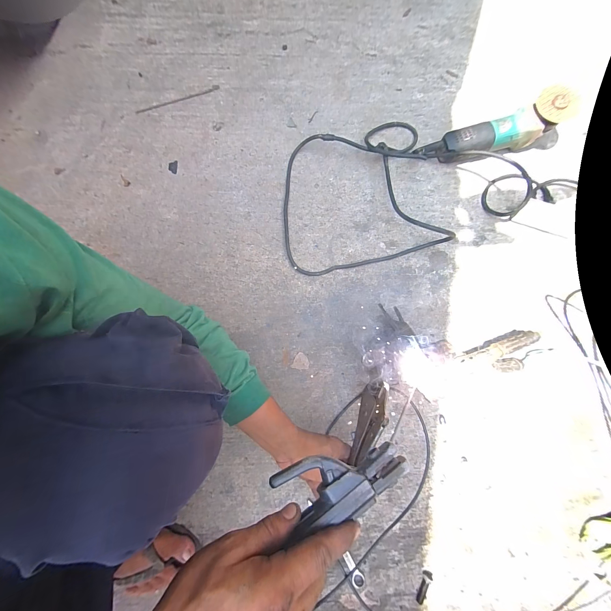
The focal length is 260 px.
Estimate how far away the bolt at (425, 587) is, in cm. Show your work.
Edge pixels: (428, 570), (419, 605)
True size ≈ 6.2 cm
Size in the image = sqrt((428 - 419)^2 + (605 - 570)^2) = 36 px
Depth = focal length * true size / size in the image = 260 * 6.2 / 36 = 44.8 cm
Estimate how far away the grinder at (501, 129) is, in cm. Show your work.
Edge pixels: (425, 159), (577, 91)
True size ≈ 37.4 cm
Size in the image = sqrt((577 - 425)^2 + (159 - 91)^2) = 167 px
Depth = focal length * true size / size in the image = 260 * 37.4 / 167 = 58.2 cm
